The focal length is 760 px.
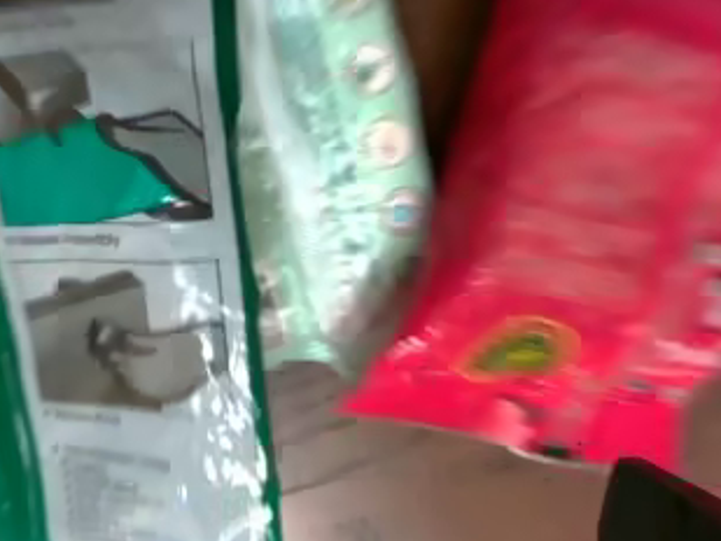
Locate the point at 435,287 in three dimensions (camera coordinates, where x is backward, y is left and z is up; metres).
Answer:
(-0.196, -0.017, -0.004)

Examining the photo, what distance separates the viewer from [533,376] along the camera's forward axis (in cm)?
21.3

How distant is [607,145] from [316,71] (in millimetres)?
71

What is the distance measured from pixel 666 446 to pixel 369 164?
0.436 feet

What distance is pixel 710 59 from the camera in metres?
0.19

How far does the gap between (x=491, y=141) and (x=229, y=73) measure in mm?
67

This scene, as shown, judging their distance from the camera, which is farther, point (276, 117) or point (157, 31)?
point (276, 117)

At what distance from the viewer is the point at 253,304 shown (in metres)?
0.17

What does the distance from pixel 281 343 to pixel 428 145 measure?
0.228 ft

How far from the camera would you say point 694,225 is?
208mm

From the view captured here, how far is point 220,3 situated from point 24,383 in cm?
10.6

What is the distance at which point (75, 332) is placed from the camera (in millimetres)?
176

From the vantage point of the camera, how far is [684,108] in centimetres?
19.5

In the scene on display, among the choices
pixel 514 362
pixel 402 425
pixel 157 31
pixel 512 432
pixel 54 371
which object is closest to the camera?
pixel 157 31

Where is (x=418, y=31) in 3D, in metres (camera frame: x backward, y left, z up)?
(-0.213, -0.015, 0.065)

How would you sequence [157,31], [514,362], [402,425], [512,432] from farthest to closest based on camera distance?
[402,425]
[512,432]
[514,362]
[157,31]

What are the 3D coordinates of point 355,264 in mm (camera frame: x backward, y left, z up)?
(-207, 2, 2)

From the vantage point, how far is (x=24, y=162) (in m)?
0.16

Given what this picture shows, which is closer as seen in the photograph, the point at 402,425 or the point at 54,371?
the point at 54,371

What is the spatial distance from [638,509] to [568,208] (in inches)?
4.22

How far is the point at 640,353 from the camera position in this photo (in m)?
0.22

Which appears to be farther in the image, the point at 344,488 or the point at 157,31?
the point at 344,488

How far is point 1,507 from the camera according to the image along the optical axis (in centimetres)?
19.7
